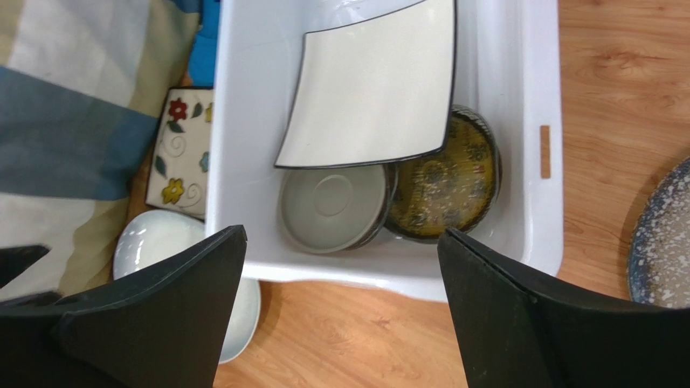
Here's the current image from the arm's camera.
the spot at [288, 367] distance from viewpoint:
18 inches
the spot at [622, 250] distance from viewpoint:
13 inches
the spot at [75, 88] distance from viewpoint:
18 inches
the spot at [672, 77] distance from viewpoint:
13 inches
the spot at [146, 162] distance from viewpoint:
25 inches
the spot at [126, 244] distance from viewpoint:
23 inches
